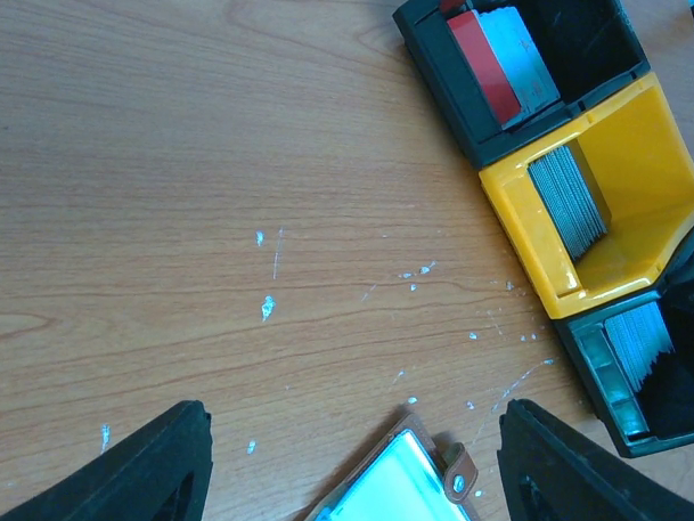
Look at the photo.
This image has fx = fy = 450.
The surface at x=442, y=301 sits 303 mm from the camera.
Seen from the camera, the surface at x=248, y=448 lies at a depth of 221 mm.
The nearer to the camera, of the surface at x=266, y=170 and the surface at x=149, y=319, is the surface at x=149, y=319.
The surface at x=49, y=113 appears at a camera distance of 206 mm.
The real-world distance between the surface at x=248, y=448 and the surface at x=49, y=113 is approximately 186 mm.
